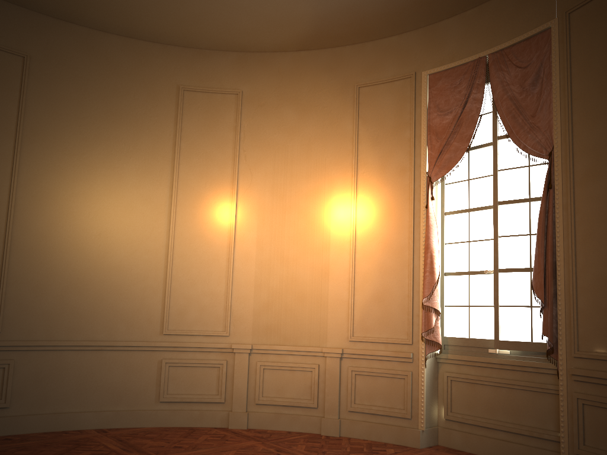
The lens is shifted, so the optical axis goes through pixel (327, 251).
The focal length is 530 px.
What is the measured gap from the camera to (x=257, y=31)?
18.7 feet

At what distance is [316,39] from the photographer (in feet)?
19.1

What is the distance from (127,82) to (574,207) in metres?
4.77

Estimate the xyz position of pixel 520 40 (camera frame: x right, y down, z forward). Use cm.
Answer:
(173, -189, 471)

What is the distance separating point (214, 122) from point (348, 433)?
12.2 ft

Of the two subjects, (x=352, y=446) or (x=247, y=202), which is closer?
(x=352, y=446)

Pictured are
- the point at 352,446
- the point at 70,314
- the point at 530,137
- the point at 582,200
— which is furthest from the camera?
the point at 70,314

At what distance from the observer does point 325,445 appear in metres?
5.00

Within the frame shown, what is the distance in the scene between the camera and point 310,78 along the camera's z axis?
6.03 meters

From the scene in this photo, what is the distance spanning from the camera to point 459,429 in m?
5.02

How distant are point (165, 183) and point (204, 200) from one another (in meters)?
0.47

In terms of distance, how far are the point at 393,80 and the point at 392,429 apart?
11.8 ft

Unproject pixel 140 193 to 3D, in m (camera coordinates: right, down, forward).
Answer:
(-2.06, -0.64, 5.79)

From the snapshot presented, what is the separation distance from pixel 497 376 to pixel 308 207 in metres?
2.62

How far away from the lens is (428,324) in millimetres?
5022

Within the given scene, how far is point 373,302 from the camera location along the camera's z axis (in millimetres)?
5443

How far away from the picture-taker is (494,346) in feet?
15.4

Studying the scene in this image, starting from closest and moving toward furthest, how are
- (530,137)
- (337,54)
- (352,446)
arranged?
(530,137) < (352,446) < (337,54)

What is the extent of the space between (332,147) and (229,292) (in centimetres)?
197

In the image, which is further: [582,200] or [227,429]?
[227,429]

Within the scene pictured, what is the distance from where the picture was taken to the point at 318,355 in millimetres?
5594

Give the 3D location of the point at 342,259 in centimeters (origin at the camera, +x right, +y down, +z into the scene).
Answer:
(16, 9, 564)
